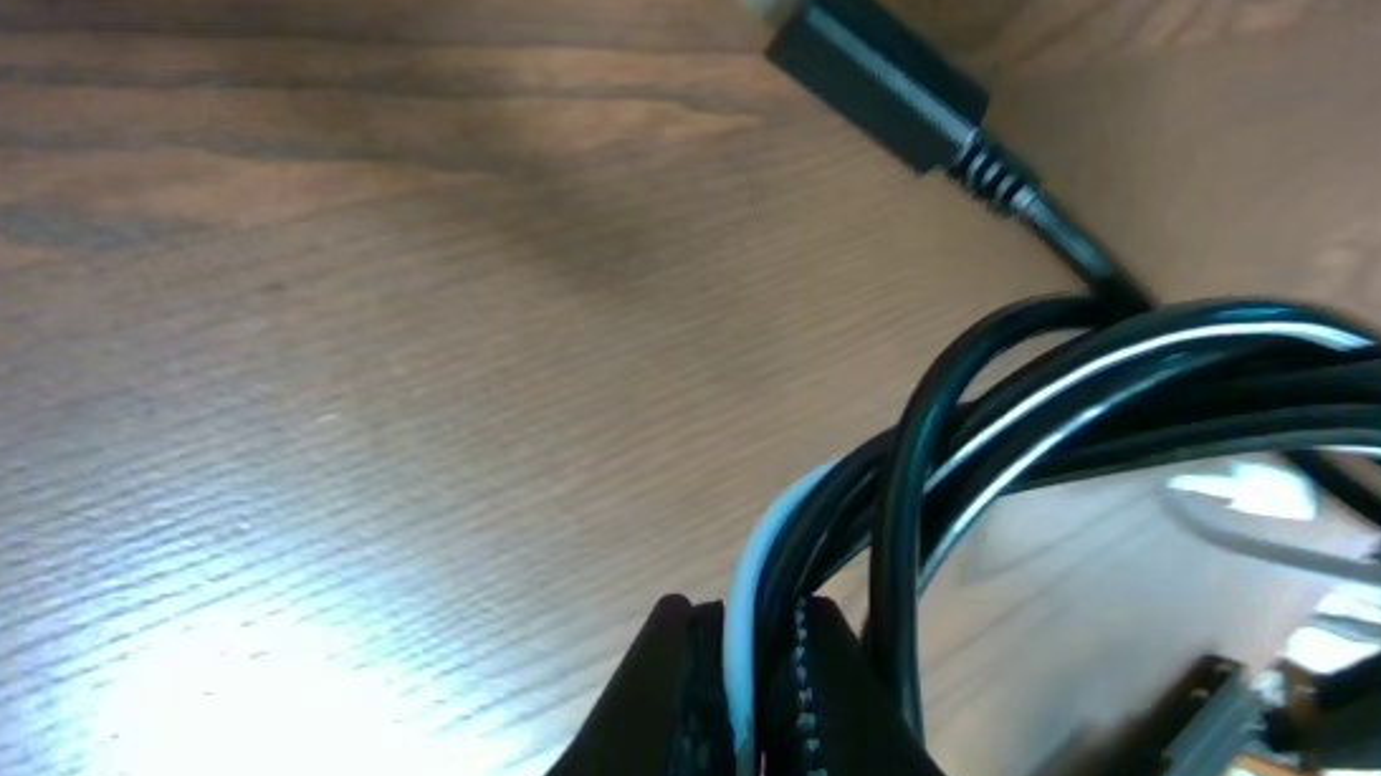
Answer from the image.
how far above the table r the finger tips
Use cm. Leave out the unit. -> 16.2
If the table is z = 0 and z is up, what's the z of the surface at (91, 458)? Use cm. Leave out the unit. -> 0.0
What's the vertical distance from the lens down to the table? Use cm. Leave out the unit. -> 23.6
